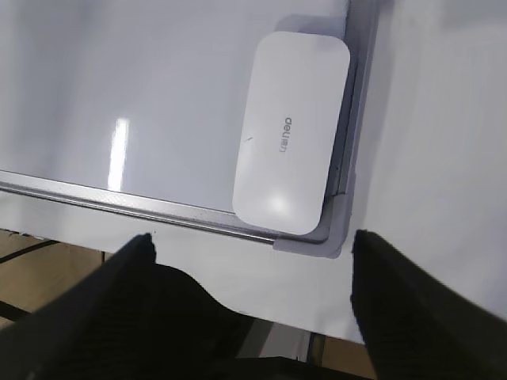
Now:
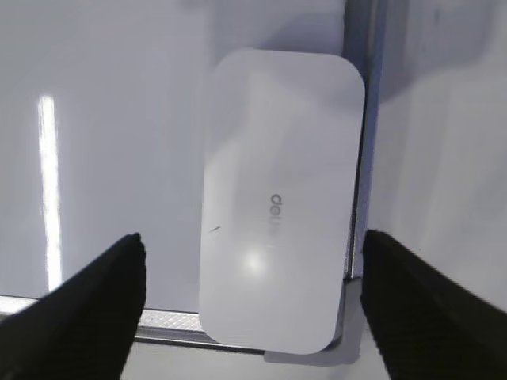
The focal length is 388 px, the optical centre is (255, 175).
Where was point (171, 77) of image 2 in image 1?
[234, 51]
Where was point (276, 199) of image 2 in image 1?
[288, 120]
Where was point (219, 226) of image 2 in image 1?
[251, 137]
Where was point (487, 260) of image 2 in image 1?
[441, 195]
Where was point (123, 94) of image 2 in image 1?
[203, 60]
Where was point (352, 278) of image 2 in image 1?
[338, 193]
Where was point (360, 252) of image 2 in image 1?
[346, 177]
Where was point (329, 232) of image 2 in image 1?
[320, 146]
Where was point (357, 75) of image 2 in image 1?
[346, 48]
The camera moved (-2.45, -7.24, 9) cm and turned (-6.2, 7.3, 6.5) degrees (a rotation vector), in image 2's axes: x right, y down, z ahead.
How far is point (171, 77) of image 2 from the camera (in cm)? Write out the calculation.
Same point in image 1: (234, 51)
Lens distortion: small
Without the rotation = (234, 51) rotated by (6.2, -7.3, -6.5) degrees = (165, 7)
Parallax in y = 7 - 77 = -70 px
Pixels from centre = 7 - 175 = -168 px
Depth = (focal length × move down - pixels from centre × move ahead) / parallax = (388 × (-7.24) - (-168) × 9) / (-70) = (-2809.12 - (-1512)) / (-70) = -1297.12 / (-70) = 18.5 cm
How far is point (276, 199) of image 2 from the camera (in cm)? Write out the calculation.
Same point in image 1: (288, 120)
Lens distortion: small
Without the rotation = (288, 120) rotated by (6.2, -7.3, -6.5) degrees = (230, 76)
Parallax in y = 76 - 199 = -123 px
Pixels from centre = 76 - 175 = -99 px
Depth = (focal length × move down - pixels from centre × move ahead) / parallax = (388 × (-7.24) - (-99) × 9) / (-123) = (-2809.12 - (-891)) / (-123) = -1918.12 / (-123) = 15.6 cm
